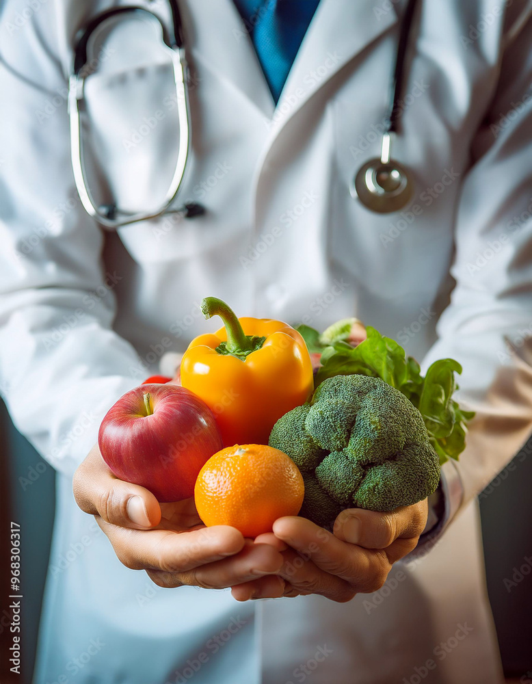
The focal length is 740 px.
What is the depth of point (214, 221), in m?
0.705
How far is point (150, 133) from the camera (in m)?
0.693
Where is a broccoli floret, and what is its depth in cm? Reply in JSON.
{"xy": [358, 449], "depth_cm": 46.9}
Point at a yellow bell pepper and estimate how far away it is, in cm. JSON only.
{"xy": [247, 373], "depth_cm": 52.4}
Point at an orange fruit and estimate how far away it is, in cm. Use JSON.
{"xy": [249, 488], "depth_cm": 44.6}
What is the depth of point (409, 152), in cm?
69.1
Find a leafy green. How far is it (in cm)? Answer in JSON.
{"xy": [401, 379], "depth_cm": 55.6}
